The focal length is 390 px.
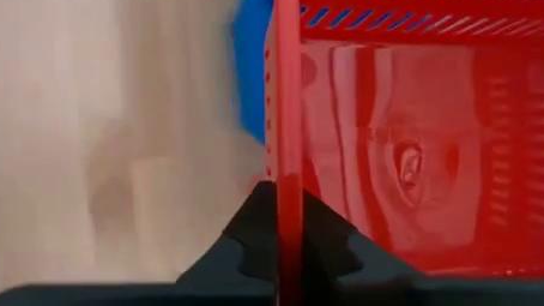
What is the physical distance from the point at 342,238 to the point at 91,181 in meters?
0.361

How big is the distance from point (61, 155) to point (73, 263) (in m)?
0.108

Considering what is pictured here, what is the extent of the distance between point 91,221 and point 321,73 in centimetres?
30.1

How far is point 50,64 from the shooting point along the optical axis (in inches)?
14.22

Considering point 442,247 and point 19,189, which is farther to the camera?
point 19,189

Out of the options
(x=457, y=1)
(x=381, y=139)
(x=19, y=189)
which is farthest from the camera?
(x=19, y=189)

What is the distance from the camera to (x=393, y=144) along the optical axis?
198mm

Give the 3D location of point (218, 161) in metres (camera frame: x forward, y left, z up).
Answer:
(0.451, 0.063, -0.010)

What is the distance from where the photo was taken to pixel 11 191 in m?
0.343

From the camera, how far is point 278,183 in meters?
0.086

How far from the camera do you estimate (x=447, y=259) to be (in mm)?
208

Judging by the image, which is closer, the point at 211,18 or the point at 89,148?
the point at 89,148

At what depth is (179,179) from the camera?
1.400 feet

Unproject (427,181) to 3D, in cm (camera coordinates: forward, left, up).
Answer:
(20.5, -7.7, -1.4)

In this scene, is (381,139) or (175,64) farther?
(175,64)

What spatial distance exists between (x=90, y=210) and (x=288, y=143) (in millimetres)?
353

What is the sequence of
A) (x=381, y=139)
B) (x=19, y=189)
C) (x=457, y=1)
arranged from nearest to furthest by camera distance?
(x=457, y=1)
(x=381, y=139)
(x=19, y=189)

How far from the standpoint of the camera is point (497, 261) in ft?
0.707

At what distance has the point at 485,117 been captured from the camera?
214 millimetres

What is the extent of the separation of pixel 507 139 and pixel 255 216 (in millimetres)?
184

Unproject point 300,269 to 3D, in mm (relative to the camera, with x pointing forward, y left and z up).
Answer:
(71, -5, -21)

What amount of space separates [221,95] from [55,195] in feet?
0.682

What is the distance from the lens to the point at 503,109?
217 millimetres
